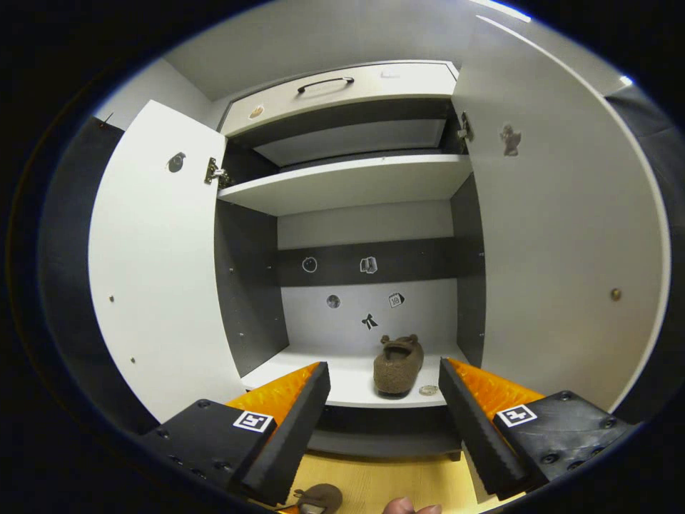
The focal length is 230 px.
please estimate depth for the spot at 352,399
(Unit: centimetres) Format: JSON
=> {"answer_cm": 33.2}
Answer this for the image: the spot at 484,388 closer to the camera than the spot at 429,365? Format: JSON
=> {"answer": true}
What's the distance to the spot at 233,218 from the camera position, in centimetres? Format: JSON
=> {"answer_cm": 46.5}
Determine whether the spot at 541,302 or the spot at 359,358 is closer to the camera. Format: JSON
=> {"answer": "spot at 541,302"}
